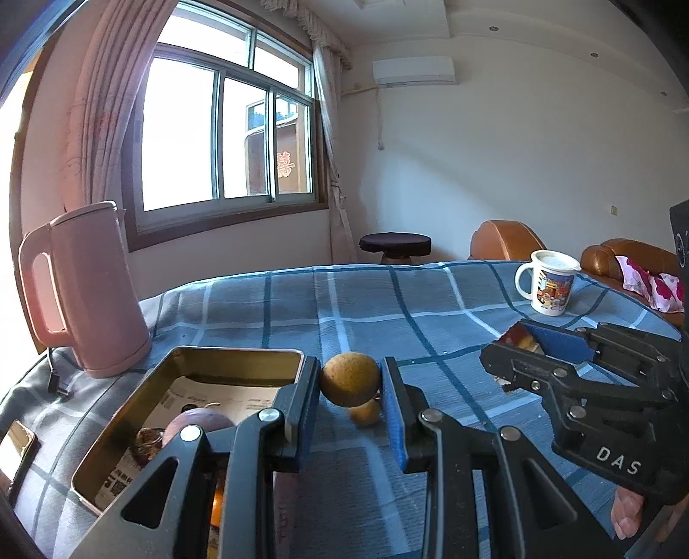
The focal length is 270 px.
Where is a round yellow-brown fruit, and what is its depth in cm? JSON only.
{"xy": [350, 379], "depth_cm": 10.6}
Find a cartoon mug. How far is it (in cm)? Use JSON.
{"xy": [553, 268], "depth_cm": 33.5}
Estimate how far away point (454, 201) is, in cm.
226.9
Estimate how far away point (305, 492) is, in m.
0.145
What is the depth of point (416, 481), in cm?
14.9
